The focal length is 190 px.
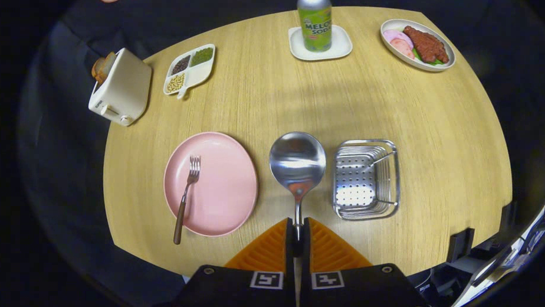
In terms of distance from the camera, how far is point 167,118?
0.425 meters

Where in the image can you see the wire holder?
(365, 178)

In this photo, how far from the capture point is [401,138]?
0.930 ft

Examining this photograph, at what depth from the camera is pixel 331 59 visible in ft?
1.134

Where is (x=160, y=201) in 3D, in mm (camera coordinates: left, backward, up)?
(264, -383, -130)

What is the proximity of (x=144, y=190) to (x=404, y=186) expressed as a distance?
566 mm

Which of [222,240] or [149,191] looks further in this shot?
[149,191]

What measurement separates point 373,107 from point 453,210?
28.3cm

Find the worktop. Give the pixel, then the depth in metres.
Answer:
[329, 100], 0.329 metres

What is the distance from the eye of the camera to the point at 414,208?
25.2 cm

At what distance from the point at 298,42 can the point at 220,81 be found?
0.680 ft

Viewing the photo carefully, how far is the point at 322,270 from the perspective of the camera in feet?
0.247

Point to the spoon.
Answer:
(297, 166)

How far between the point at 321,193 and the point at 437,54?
0.440m

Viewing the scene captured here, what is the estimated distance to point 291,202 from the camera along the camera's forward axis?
31.0cm

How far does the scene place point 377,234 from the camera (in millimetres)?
259

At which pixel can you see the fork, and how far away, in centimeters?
(186, 195), 34.2 centimeters

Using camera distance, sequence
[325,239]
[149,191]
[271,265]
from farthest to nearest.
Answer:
[149,191] → [325,239] → [271,265]

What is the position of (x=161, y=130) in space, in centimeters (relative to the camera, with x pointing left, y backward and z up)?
(28.0, -42.4, 6.1)

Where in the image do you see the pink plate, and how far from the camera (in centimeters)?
(223, 194), 33.9 centimeters

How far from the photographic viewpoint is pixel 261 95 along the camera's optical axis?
14.45 inches

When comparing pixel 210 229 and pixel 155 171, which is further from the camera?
pixel 155 171
